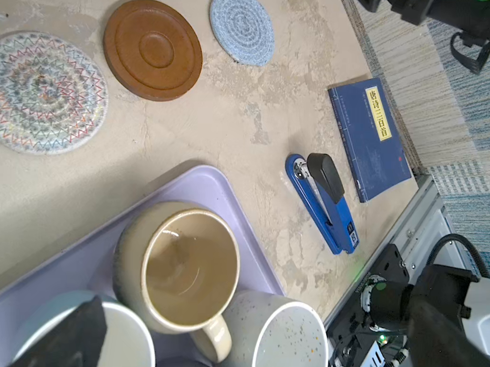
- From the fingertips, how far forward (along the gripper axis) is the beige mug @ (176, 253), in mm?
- approx. 169mm
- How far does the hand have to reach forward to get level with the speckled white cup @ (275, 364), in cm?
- approx. 11.9cm
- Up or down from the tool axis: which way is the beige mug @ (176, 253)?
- down
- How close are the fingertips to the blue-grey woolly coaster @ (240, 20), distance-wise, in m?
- approx. 0.399m
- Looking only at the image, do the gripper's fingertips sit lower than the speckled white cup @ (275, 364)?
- no
